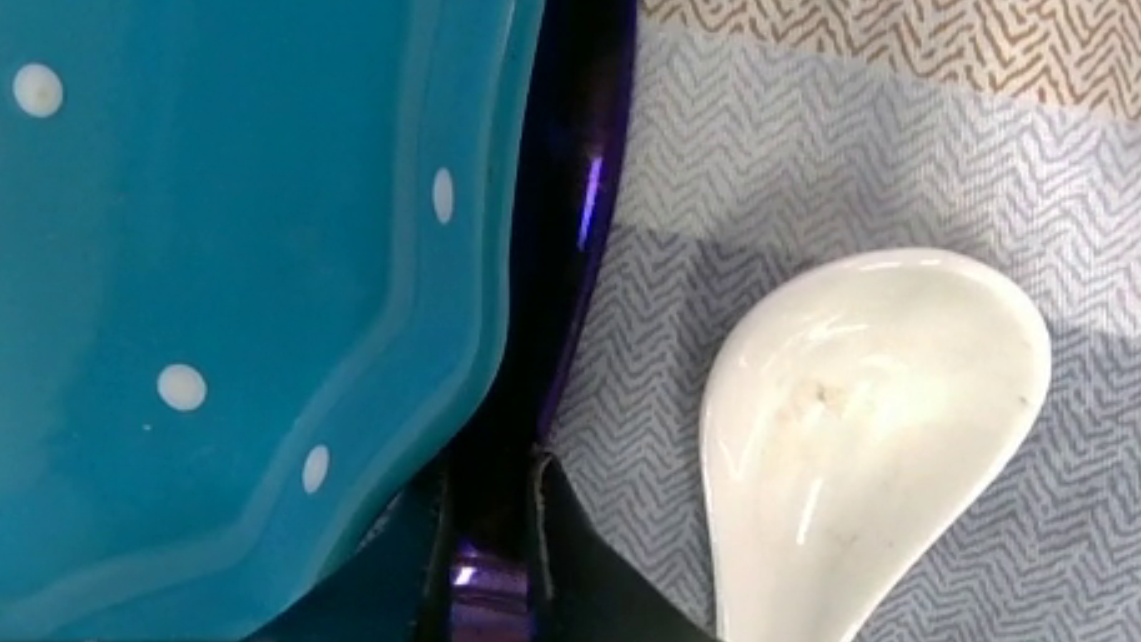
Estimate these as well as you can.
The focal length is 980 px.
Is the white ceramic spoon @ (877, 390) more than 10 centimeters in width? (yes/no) No.
